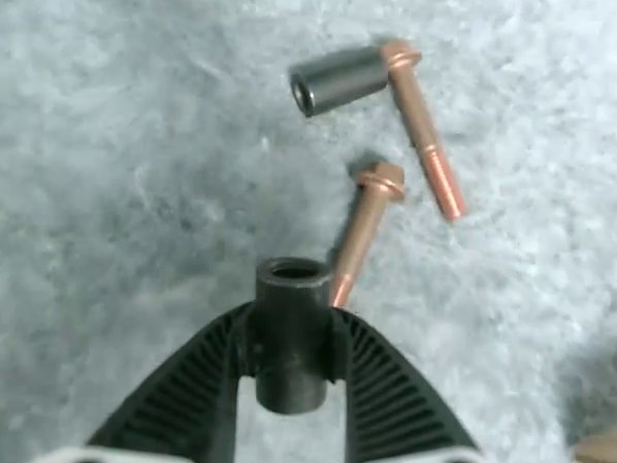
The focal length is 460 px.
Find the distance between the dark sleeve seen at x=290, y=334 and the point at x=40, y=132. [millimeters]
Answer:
117 mm
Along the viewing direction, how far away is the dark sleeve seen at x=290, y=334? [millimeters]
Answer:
112 mm
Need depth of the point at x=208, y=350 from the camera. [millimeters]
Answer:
104 mm
